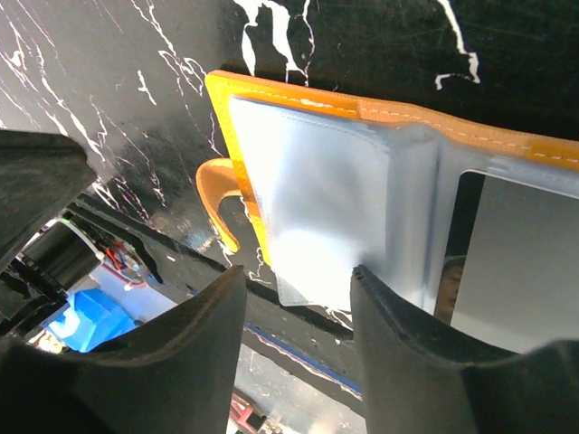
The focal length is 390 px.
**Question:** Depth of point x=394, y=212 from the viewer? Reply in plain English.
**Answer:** From where the picture was taken, point x=394, y=212 is about 111 mm away.

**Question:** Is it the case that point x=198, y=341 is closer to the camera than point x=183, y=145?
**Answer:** yes

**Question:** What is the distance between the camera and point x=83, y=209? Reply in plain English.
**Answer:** From the viewpoint of this photo, point x=83, y=209 is 393 mm away.

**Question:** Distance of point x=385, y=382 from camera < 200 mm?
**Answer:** yes

